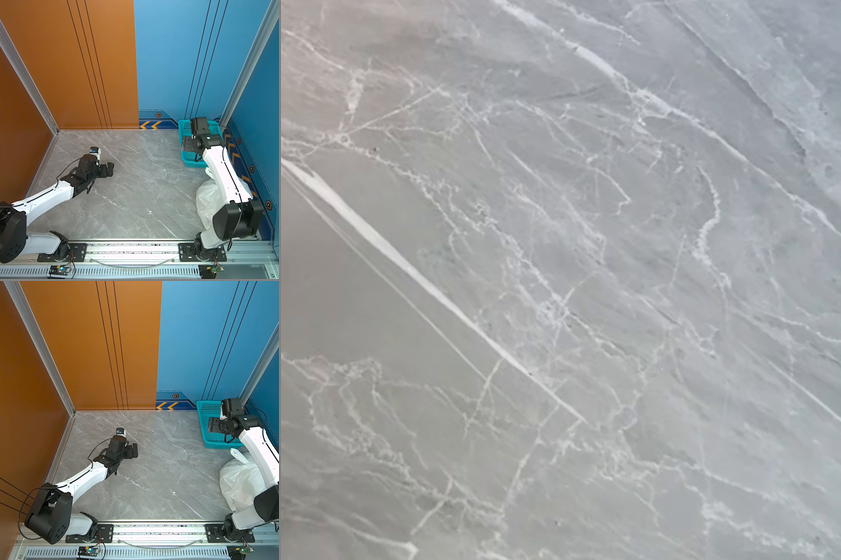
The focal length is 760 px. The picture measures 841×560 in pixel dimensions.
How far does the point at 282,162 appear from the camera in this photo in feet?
0.835

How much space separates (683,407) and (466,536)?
3.50 inches

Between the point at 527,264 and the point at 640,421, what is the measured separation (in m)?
0.063

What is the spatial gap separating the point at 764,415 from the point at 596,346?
0.064 metres

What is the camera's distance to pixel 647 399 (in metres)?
0.274

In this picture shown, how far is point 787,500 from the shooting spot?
28.0cm

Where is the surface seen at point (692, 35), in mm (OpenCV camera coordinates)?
(55, -103, 357)

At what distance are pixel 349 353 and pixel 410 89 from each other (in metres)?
0.104

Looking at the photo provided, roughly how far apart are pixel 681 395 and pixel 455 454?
8.5cm

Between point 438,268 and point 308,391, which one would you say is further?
point 438,268

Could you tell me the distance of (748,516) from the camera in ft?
0.891

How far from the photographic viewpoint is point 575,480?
0.828 feet

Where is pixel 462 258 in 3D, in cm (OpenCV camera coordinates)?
(-3.7, -0.7, 26.8)

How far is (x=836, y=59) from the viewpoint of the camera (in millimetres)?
385

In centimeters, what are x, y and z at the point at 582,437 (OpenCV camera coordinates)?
(0.4, 4.8, 25.9)

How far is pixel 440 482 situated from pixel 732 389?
112 millimetres

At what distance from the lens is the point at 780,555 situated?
0.888 feet

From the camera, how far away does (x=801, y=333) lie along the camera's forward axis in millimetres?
311

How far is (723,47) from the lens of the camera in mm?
360

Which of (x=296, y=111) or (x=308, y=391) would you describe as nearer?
(x=308, y=391)
